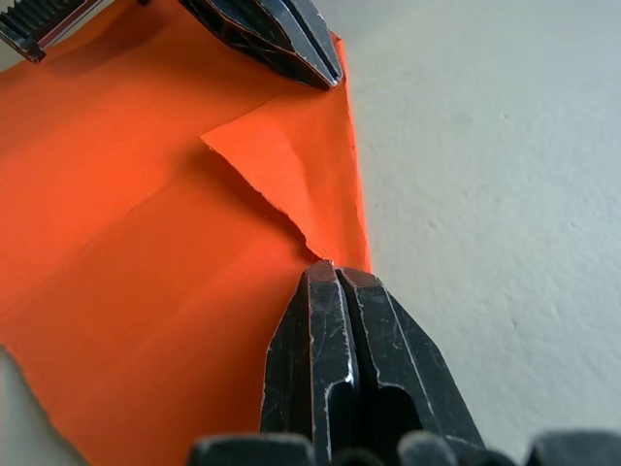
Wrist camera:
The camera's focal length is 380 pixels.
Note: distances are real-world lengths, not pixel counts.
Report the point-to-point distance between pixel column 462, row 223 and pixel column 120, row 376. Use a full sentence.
The estimated distance from pixel column 120, row 376 to pixel column 462, row 223 is 10.1 cm.
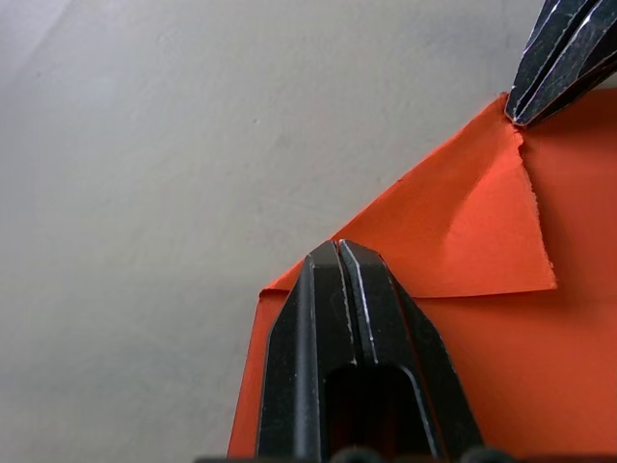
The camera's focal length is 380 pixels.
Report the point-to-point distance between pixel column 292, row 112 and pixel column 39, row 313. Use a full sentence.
The estimated distance from pixel column 39, row 313 to pixel column 292, row 112 is 10.3 cm.
